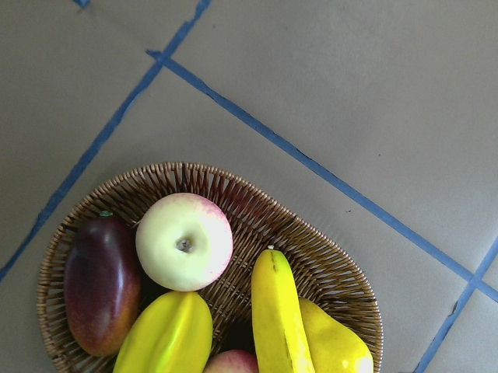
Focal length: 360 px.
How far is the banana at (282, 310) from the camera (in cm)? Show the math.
Real size ≈ 4.0 cm
Opposite edges: (252, 318), (299, 307)
Size in pixels = sqrt((299 - 252)^2 + (318 - 307)^2) = 48 px
Distance from the camera = focal length * real size / size in pixels = 360 * 4.0 / 48 = 30.0 cm
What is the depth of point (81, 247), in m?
0.28
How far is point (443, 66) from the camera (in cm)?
38.6
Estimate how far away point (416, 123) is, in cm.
38.2
